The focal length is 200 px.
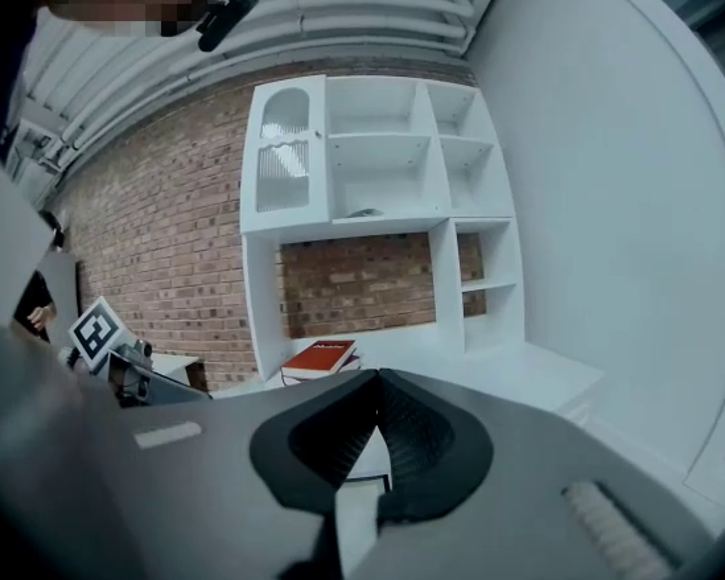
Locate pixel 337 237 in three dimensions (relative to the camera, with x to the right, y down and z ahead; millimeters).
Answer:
(-108, -221, 821)

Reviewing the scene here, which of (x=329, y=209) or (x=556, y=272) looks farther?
(x=556, y=272)

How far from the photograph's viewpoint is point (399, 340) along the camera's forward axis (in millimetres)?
840

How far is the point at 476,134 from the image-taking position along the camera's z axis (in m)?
0.663

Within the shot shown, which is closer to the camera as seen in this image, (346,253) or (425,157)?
(425,157)

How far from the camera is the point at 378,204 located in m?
0.822

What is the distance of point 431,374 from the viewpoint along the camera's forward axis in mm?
586

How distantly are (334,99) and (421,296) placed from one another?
999 millimetres

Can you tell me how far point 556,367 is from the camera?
421 millimetres

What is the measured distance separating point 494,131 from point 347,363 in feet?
3.552

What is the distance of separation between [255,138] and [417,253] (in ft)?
2.708

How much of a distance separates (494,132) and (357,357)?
1.057 meters

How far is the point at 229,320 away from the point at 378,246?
82.7cm

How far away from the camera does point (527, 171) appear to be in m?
0.720

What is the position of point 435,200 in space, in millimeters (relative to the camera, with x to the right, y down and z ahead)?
(268, -332, 664)

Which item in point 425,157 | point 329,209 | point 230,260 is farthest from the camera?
point 230,260

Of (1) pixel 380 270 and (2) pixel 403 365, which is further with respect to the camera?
(1) pixel 380 270

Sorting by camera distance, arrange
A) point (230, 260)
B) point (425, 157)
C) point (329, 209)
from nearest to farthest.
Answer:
1. point (329, 209)
2. point (425, 157)
3. point (230, 260)

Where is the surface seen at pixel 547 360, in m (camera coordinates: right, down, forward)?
(0.580, 0.241, 0.476)

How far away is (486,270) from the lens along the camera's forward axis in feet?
2.678

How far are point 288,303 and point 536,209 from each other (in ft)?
4.287

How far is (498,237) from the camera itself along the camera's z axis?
69.4 centimetres

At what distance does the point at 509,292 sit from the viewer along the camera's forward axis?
2.232ft
